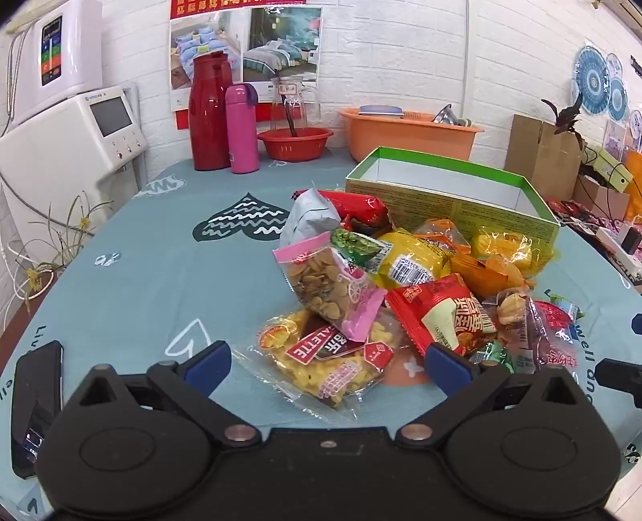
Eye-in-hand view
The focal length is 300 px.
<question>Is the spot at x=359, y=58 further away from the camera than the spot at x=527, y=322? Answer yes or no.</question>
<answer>yes</answer>
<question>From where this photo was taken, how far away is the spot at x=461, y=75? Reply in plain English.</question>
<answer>26.7 inches from the camera.</answer>
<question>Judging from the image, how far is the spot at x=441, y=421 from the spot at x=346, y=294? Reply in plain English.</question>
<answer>approx 5.5 inches</answer>
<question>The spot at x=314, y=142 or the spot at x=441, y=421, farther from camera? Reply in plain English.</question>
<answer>The spot at x=314, y=142 lies farther out.</answer>
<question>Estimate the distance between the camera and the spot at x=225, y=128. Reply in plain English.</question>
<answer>23.3 inches.</answer>
